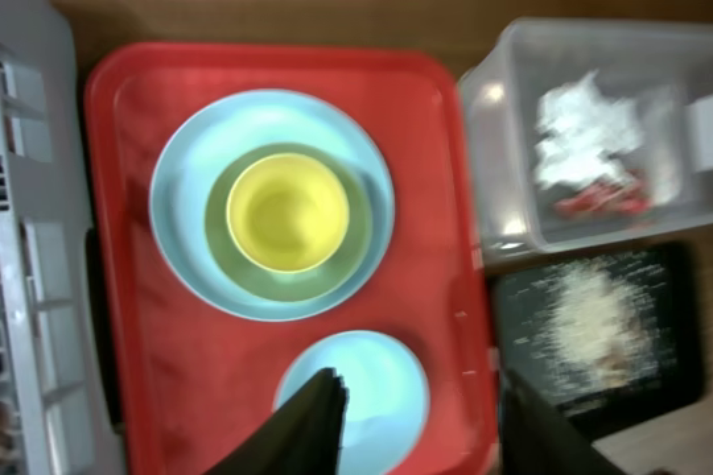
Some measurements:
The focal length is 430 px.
> Which of these is tinier in real life, the plate seen at 185,158 or the yellow-green cup? Answer in JSON.
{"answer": "yellow-green cup"}
> Picture the camera frozen in place: which way must the plate seen at 185,158 move to reach the horizontal centre of the image? Answer in JSON.
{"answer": "right"}
